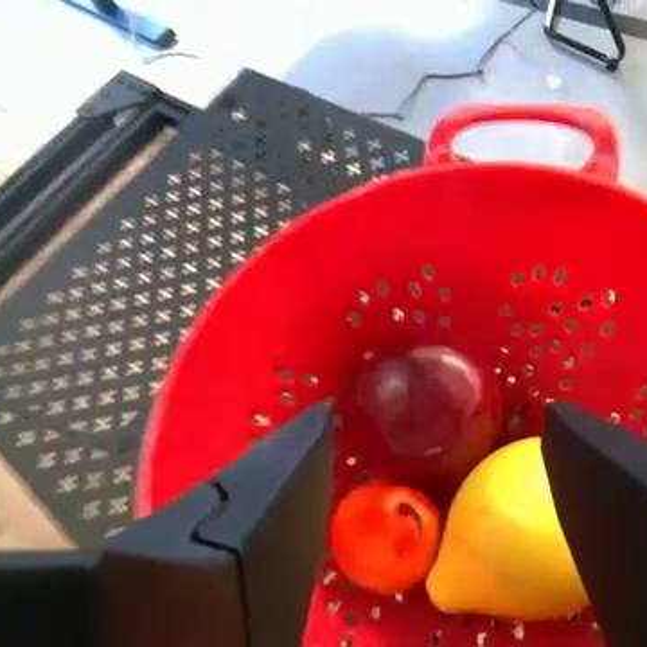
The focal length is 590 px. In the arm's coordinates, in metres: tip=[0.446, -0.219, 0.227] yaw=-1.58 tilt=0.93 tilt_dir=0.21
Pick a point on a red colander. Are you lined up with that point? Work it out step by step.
Red colander: pixel (507, 261)
Spot straight below the gripper: (484, 489)
Error right in the image ≈ 0.012 m
Error up in the image ≈ 0.067 m
Image right, in the arm's axes = (cos(yaw), sin(yaw)) = (cos(-1.58), sin(-1.58)) = (-0.009, -1.000)
Image up, in the arm's axes = (-sin(yaw), cos(yaw)) = (1.000, -0.009)
Move = error right × image right + error up × image up = 0.012 × (-0.009, -1.000) + 0.067 × (1.000, -0.009) = (0.067, -0.013) m
New position = tip + move = (0.446, -0.219) + (0.067, -0.013) = (0.513, -0.232) m
Length of the move = √(0.067² + (-0.013)²) = 0.068 m
Lined up (within 0.02 m)? 0.068 ≥ 0.02, so no
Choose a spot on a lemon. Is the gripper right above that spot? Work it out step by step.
Lemon: pixel (502, 576)
Spot straight below the gripper: (484, 489)
Error right in the image ≈ 0.002 m
Error up in the image ≈ -0.020 m
Image right, in the arm's axes = (cos(yaw), sin(yaw)) = (cos(-1.58), sin(-1.58)) = (-0.009, -1.000)
Image up, in the arm's axes = (-sin(yaw), cos(yaw)) = (1.000, -0.009)
Move = error right × image right + error up × image up = 0.002 × (-0.009, -1.000) + (-0.020) × (1.000, -0.009) = (-0.020, -0.002) m
New position = tip + move = (0.446, -0.219) + (-0.020, -0.002) = (0.426, -0.221) m
Length of the move = √((-0.020)² + (-0.002)²) = 0.02010 m
Lined up (within 0.02 m)? 0.02010 ≥ 0.02, so no
